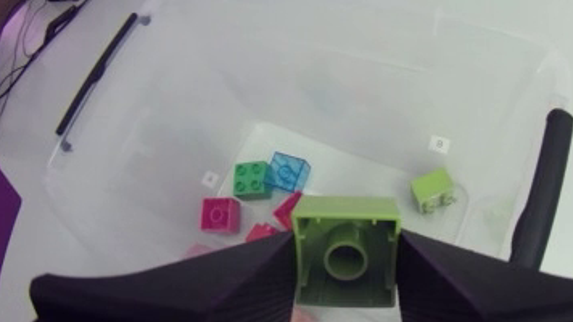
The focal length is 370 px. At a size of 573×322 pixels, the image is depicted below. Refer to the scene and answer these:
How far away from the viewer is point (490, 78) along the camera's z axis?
169 mm

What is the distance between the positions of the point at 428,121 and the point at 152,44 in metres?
0.212

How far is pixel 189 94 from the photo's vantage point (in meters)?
0.306

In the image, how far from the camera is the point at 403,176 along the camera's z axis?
12.23 inches

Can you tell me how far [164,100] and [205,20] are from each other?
73 mm

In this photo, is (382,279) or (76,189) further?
(76,189)

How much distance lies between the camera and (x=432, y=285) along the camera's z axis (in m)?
0.064

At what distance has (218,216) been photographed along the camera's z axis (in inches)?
13.37

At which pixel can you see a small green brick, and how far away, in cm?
(433,187), 26.4 cm

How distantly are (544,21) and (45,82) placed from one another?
85.6 centimetres

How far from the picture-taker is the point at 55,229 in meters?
0.458

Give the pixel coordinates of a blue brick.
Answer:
[285, 173]

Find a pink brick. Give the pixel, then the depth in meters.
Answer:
[219,213], 0.340 meters

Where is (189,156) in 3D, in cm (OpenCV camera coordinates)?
(-9.0, -0.3, 33.1)

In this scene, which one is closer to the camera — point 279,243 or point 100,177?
point 279,243

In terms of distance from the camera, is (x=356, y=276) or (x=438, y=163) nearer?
(x=356, y=276)

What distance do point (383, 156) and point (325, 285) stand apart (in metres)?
0.224

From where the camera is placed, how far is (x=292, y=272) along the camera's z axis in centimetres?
9.7

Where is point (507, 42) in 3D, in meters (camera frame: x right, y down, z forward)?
(0.102, -0.056, 0.142)

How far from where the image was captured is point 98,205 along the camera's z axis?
258mm
